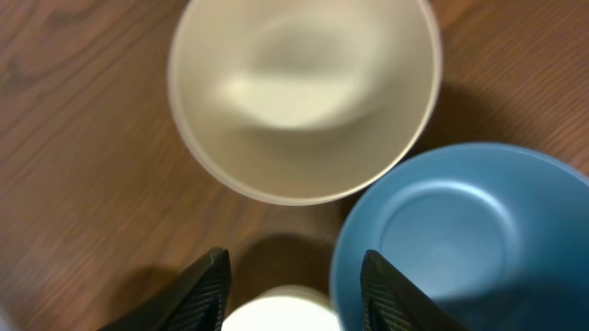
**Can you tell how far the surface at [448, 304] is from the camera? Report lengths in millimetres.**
Around 231 mm.

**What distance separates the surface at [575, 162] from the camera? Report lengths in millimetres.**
Around 215 mm.

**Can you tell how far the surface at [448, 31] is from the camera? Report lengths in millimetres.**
Around 227 mm.

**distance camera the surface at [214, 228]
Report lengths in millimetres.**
Around 261 mm.

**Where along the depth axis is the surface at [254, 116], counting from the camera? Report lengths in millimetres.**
Around 254 mm.

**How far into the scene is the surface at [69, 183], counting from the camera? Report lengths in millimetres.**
Around 284 mm.

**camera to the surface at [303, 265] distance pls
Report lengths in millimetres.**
Around 249 mm.

